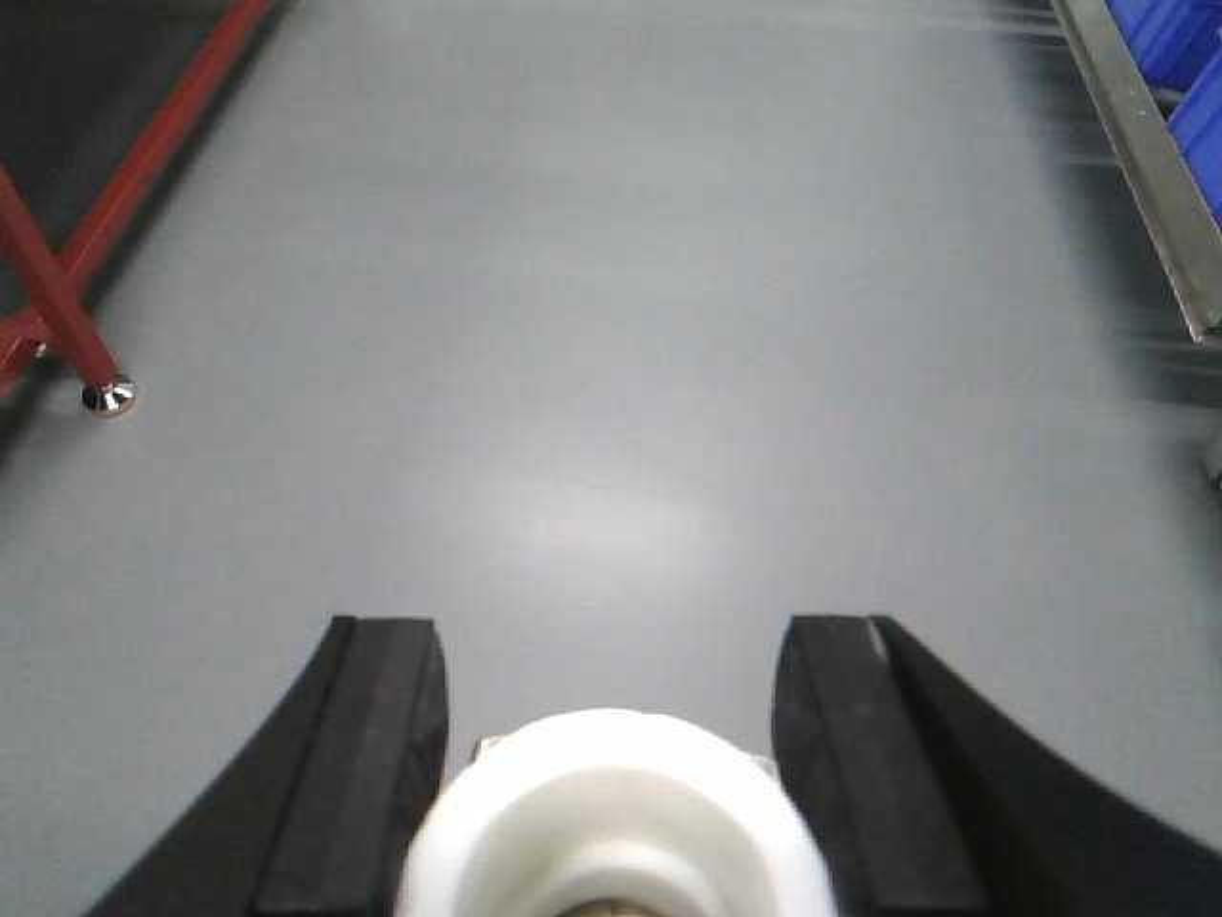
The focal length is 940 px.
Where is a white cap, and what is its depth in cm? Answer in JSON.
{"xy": [623, 812], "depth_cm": 10.9}
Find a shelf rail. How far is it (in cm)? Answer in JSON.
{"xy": [1144, 170], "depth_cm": 150.3}
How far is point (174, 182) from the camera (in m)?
1.87
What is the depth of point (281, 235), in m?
1.76
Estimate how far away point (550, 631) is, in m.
1.25
